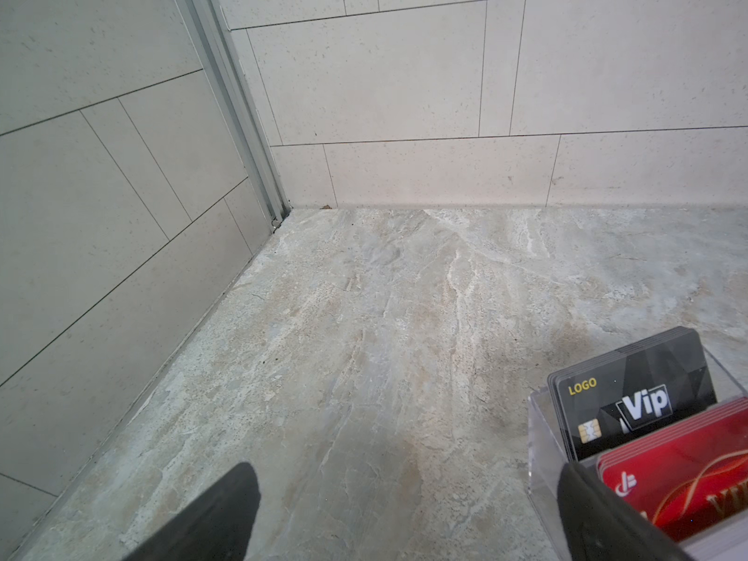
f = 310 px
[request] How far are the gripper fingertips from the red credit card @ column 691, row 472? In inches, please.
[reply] Approximately 5in
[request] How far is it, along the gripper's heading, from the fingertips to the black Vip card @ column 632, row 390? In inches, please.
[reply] Approximately 2in
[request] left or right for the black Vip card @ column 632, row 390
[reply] Right
